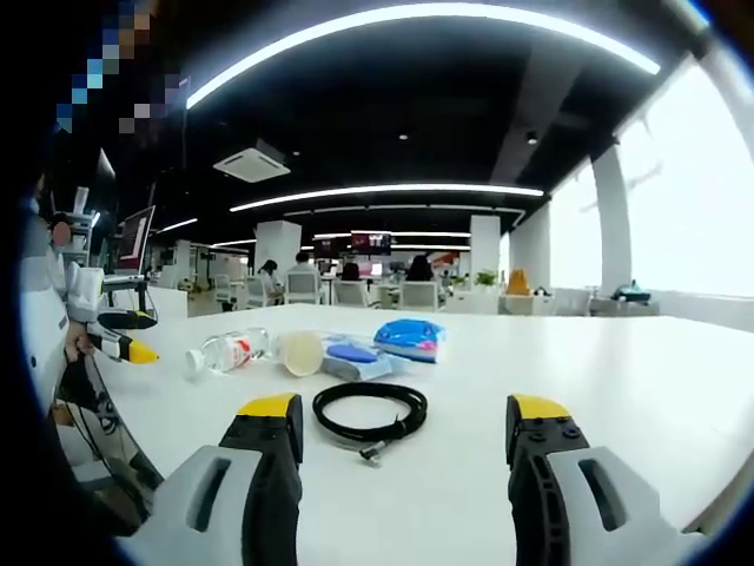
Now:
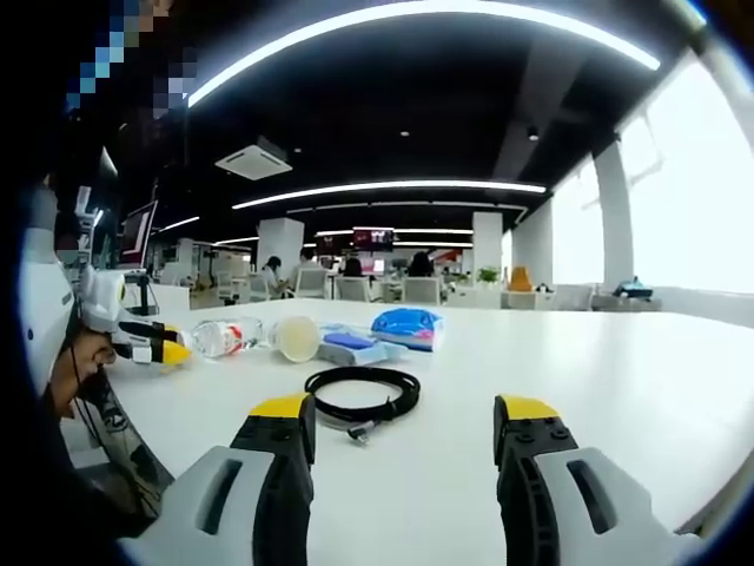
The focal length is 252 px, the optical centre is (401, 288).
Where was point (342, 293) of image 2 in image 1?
[339, 297]
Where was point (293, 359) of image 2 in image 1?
[297, 373]
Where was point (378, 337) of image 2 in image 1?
[381, 349]
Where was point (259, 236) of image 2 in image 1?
[257, 238]
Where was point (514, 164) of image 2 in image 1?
[512, 168]
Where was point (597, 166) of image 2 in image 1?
[595, 170]
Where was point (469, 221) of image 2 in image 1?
[467, 224]
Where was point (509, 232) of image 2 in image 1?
[507, 235]
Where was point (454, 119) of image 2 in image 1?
[452, 123]
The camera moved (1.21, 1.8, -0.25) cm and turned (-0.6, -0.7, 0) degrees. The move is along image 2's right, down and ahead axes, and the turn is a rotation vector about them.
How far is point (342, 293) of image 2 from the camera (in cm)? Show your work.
In image 1: (339, 297)
Lens distortion: small
With the camera's turn undone = (339, 297) rotated by (0.6, 0.7, 0) degrees = (342, 294)
Disparity in y = 294 - 293 = 1 px, too small to triangulate
Estimated depth ~ 307.0 cm
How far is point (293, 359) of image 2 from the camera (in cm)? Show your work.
In image 1: (297, 373)
Lens distortion: too large to triangulate
Estimated depth ~ 37.1 cm
